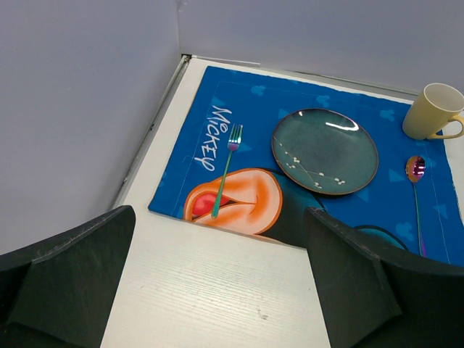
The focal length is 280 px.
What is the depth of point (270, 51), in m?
0.699
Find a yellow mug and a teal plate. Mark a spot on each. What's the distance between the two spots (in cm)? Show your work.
Yellow mug: at (438, 104), depth ≈ 57.3 cm
Teal plate: at (322, 150), depth ≈ 58.5 cm
Difference in the image plane ≈ 25.3 cm
Depth difference = 58.5 - 57.3 = 1.2 cm
Distance = sqrt(difference in the image plane^2 + depth difference^2) = sqrt(25.3^2 + 1.2^2) = 25.3 cm
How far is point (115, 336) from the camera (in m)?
0.409
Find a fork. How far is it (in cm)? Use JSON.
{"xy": [234, 141], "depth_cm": 59.0}
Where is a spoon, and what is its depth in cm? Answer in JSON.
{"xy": [416, 163], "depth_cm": 55.8}
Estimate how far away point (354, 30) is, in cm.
60.9
